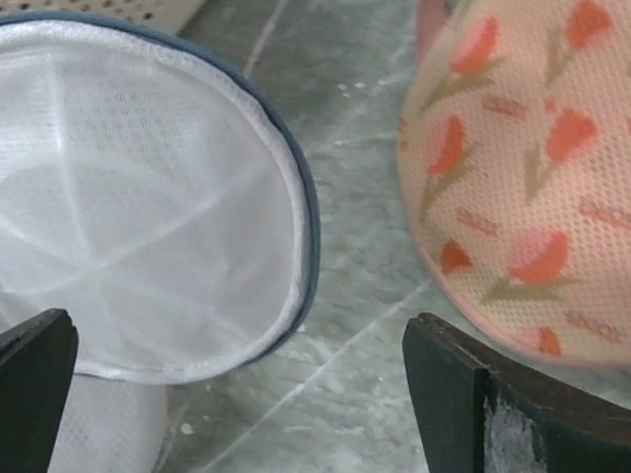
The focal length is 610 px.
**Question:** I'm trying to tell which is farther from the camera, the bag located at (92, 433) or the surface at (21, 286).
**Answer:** The bag located at (92, 433)

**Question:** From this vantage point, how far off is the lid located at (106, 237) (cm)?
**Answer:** 19.8 cm

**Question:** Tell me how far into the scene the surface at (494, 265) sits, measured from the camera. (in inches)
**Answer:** 11.1 in

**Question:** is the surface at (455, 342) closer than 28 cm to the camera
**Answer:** Yes

